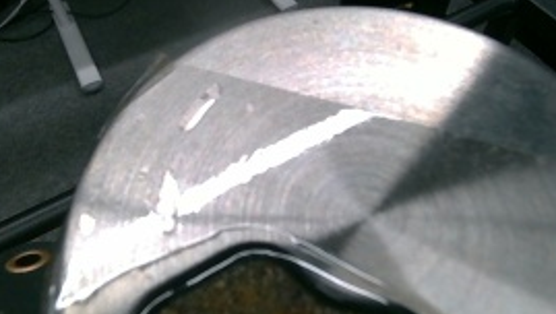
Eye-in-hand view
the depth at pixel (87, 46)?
Pixel (87, 46) appears at a camera distance of 158.6 centimeters.
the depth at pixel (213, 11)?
Pixel (213, 11) appears at a camera distance of 172.0 centimeters.
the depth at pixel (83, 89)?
Pixel (83, 89) appears at a camera distance of 140.4 centimeters.
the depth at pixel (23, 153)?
Pixel (23, 153) appears at a camera distance of 129.5 centimeters.
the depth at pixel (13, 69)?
Pixel (13, 69) appears at a camera distance of 149.4 centimeters.
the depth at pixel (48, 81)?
Pixel (48, 81) appears at a camera distance of 146.1 centimeters.
